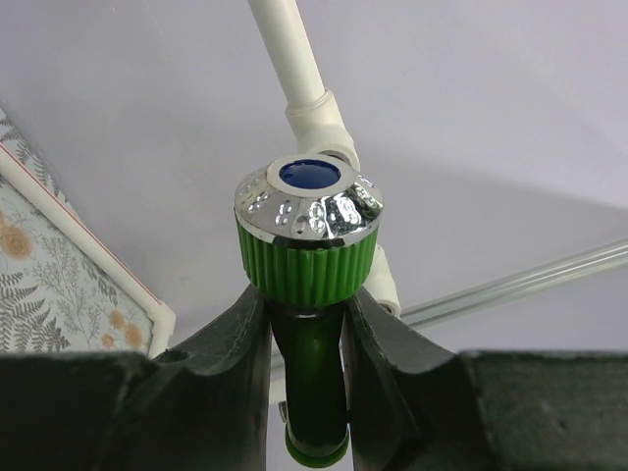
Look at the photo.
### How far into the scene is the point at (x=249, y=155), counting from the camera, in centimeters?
54.5 cm

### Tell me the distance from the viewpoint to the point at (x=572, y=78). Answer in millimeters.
506 mm

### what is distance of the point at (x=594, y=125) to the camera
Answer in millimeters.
536 mm

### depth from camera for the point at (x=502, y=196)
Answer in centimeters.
58.1 cm

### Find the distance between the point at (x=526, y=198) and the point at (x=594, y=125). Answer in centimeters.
13.0 cm

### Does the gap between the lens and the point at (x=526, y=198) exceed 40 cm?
Yes

